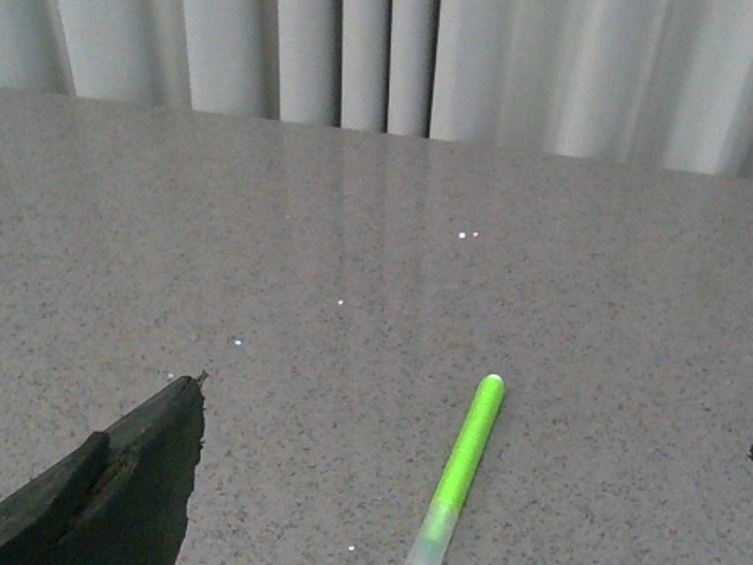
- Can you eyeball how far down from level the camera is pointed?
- 35°.
